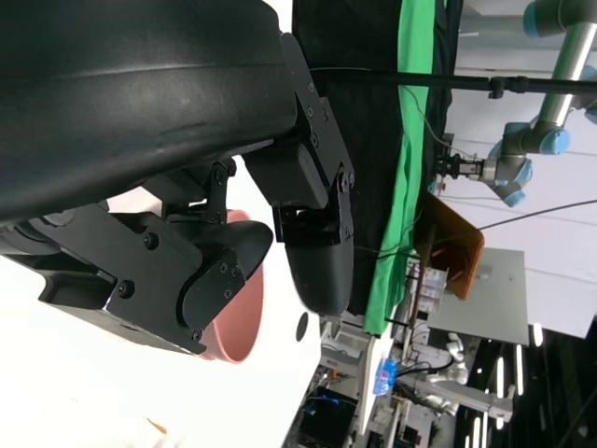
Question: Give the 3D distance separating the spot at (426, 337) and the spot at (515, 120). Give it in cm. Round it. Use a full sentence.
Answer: The actual distance between the spot at (426, 337) and the spot at (515, 120) is close to 247 centimeters.

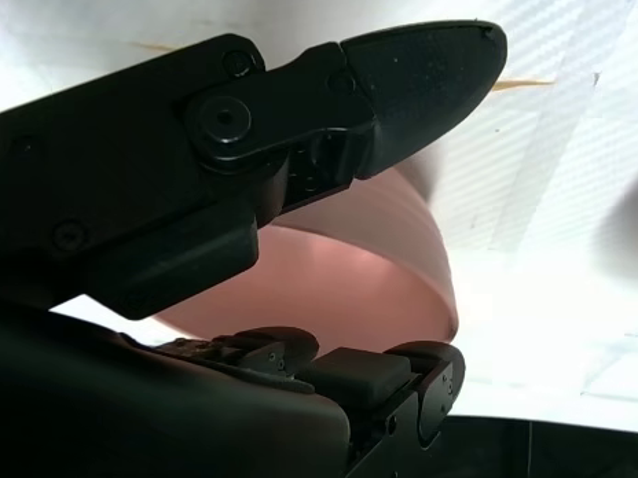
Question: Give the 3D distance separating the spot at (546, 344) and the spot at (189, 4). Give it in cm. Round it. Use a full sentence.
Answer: The actual distance between the spot at (546, 344) and the spot at (189, 4) is close to 29 centimeters.

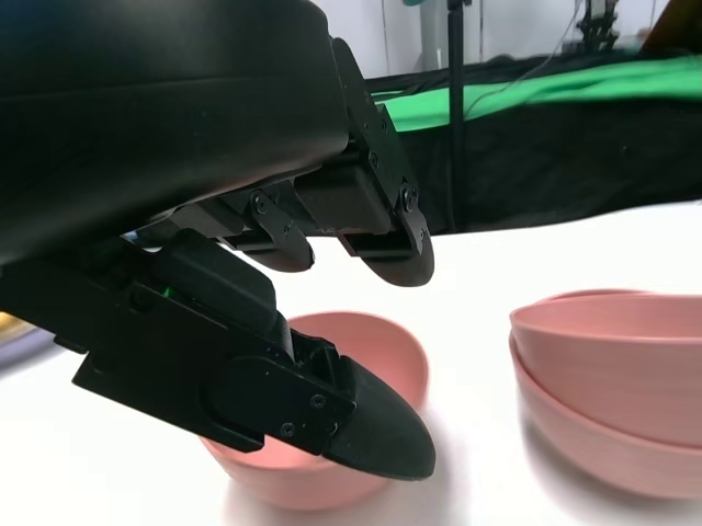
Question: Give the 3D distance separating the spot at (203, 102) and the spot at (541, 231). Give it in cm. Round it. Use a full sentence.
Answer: The actual distance between the spot at (203, 102) and the spot at (541, 231) is close to 48 centimeters.

